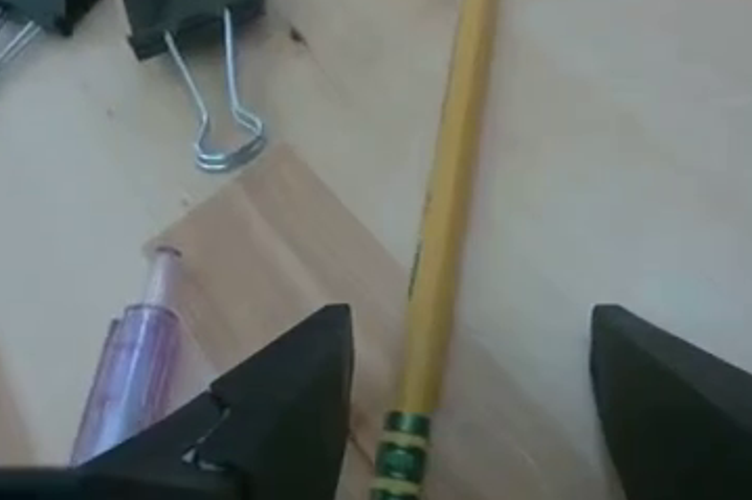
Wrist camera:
(1) To separate the translucent purple pen seen at (x=137, y=371) from the long yellow pencil seen at (x=449, y=191) by inserting the gripper between them, on which side of the long yellow pencil seen at (x=449, y=191) does it enter in the image, right or left?
Solution: left
(2) Turn this photo 90° to the right: does the long yellow pencil seen at (x=449, y=191) end up above or below the translucent purple pen seen at (x=137, y=371)?
Solution: below
